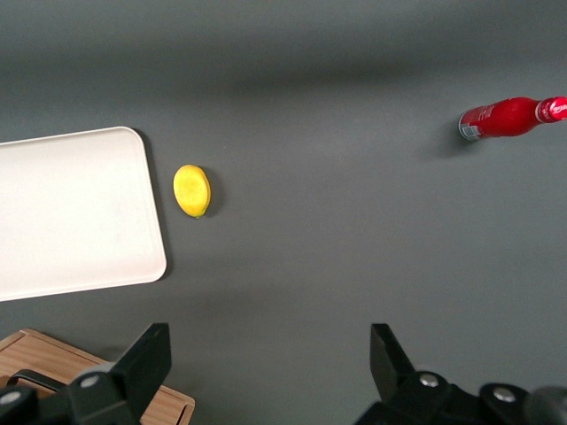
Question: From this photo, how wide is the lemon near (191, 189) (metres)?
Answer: 0.056

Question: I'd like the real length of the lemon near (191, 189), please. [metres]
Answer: 0.084

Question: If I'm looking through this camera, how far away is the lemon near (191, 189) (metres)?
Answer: 0.544

